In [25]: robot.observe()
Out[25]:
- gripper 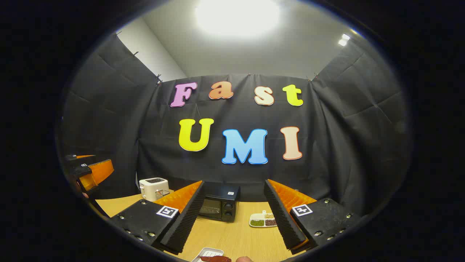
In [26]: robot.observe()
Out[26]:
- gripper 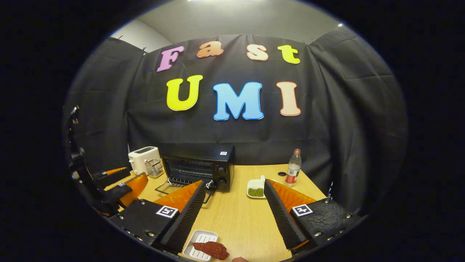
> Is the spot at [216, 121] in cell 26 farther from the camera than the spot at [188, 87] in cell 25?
no
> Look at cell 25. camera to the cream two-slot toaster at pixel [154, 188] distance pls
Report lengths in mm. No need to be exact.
521
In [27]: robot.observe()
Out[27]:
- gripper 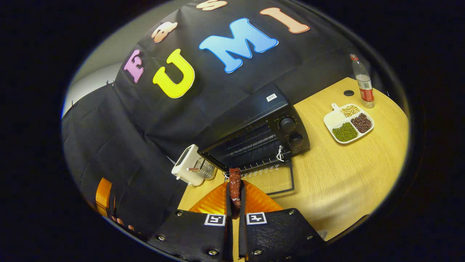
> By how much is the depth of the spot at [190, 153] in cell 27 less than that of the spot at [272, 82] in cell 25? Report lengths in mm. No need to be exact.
527
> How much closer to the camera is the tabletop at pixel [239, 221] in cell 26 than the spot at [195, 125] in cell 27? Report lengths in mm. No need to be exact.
459
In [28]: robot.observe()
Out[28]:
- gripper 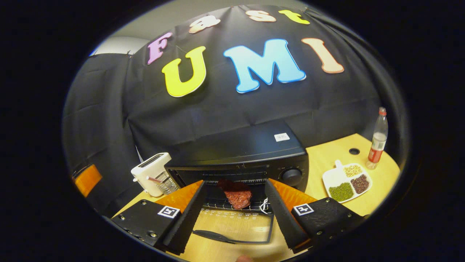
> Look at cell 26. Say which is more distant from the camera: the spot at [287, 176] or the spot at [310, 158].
spot at [310, 158]
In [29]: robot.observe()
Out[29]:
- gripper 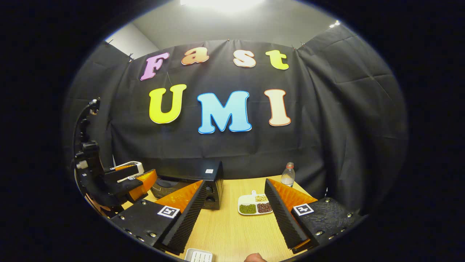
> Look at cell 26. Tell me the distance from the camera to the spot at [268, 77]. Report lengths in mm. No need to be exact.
731
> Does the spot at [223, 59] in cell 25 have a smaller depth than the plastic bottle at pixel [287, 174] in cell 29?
no
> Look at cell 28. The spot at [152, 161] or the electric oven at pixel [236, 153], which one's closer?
electric oven at pixel [236, 153]
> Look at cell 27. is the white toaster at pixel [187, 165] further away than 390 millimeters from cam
yes
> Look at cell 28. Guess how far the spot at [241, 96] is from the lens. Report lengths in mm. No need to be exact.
495
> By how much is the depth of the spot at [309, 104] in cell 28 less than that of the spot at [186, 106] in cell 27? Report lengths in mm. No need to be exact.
246
